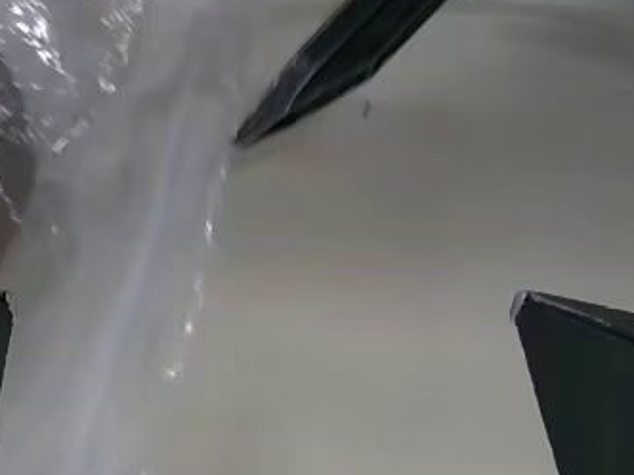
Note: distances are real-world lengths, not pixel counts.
(1) Measure how far the spot at (153, 109) and the spot at (176, 48) are from each other.
Solution: 2.9 cm
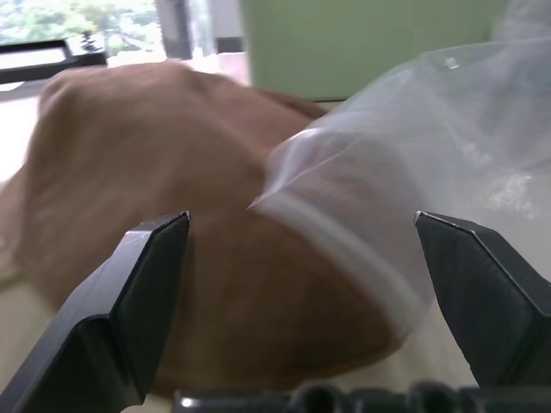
(2) Measure how far the spot at (302, 348) and the spot at (140, 157) are from each other.
Solution: 8.7 cm
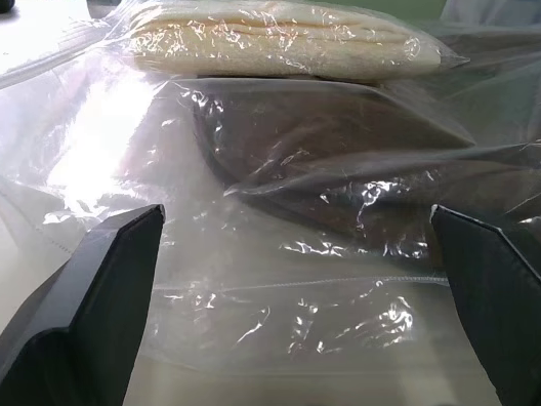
(3) Measure how far the spot at (525, 254) and the spot at (51, 293) are from each other.
Solution: 8.0 cm
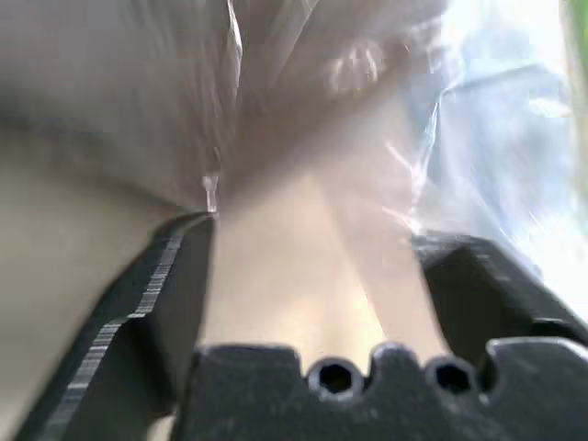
(4) Measure how far the spot at (511, 262) and the spot at (554, 414) are from each other.
Solution: 3.3 cm
